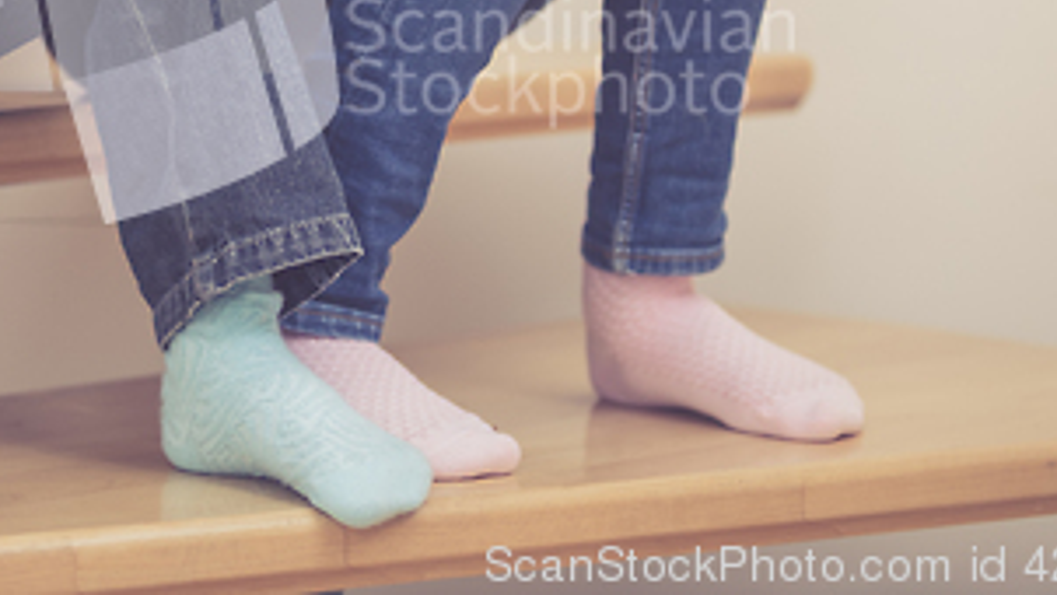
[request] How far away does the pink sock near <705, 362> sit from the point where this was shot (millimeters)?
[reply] 1197 millimeters
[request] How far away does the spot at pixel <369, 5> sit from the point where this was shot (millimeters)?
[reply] 1105 millimeters
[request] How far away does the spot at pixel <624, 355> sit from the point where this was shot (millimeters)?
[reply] 1223 millimeters
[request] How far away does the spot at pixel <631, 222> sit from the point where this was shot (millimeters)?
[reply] 1204 millimeters
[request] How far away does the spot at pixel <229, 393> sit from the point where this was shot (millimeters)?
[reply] 1045 millimeters
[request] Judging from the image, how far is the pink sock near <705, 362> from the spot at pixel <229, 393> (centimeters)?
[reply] 30 centimeters
